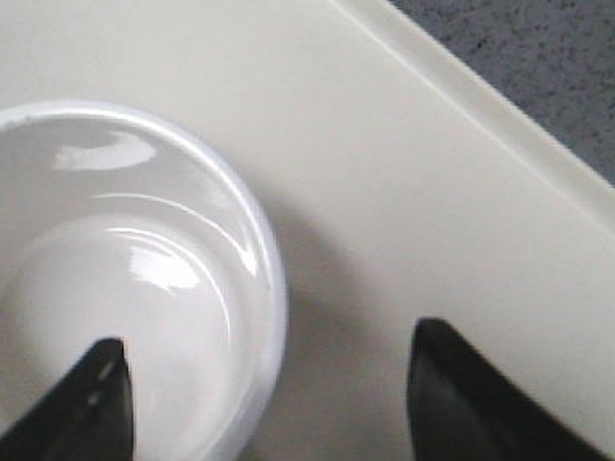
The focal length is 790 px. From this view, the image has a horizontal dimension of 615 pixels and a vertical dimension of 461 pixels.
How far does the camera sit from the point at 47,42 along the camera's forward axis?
10.81 inches

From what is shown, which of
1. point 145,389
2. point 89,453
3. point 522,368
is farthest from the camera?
point 522,368

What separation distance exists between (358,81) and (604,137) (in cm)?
9.2

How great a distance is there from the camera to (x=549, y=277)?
276 mm

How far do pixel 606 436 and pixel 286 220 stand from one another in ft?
0.402

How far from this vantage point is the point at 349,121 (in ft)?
0.924

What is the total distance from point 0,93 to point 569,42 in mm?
210

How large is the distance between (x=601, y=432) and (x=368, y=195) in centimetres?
10.5

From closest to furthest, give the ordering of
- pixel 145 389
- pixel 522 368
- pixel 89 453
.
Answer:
pixel 89 453 → pixel 145 389 → pixel 522 368

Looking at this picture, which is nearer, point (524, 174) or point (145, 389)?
point (145, 389)

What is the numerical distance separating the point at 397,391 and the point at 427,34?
0.131 meters

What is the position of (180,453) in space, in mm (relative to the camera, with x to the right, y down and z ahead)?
(-38, 67, 242)

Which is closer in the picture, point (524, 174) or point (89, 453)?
point (89, 453)

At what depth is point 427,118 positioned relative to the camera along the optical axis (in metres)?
0.285

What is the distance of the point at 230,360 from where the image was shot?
24.6 centimetres

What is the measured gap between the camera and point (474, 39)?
0.299 m

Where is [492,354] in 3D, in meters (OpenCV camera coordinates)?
(0.060, 0.040, 0.268)

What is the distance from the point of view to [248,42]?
28.4 centimetres

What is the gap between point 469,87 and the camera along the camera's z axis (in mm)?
281

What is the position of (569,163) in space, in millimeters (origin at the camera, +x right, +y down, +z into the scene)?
(90, -23, 277)

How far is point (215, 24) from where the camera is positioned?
0.933ft

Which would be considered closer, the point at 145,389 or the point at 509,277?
the point at 145,389

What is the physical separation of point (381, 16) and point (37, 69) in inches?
4.91
